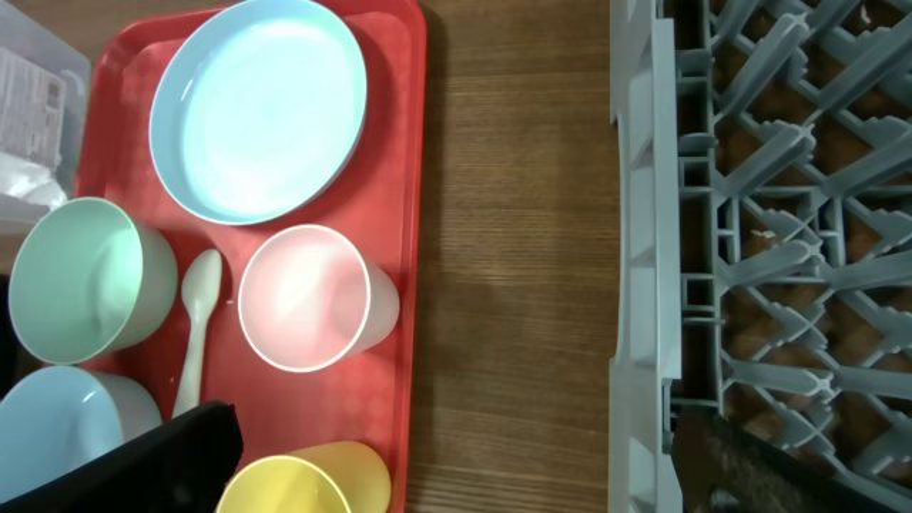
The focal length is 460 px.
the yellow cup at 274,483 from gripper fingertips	8 inches
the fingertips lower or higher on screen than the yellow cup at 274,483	Higher
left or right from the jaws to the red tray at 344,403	Left
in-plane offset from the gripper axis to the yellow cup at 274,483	4 inches to the left, 5 inches down
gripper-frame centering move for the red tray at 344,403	3 inches to the left, 6 inches down
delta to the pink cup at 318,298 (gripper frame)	4 inches to the left, 3 inches down, 8 inches forward
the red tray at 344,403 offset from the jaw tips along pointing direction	7 inches
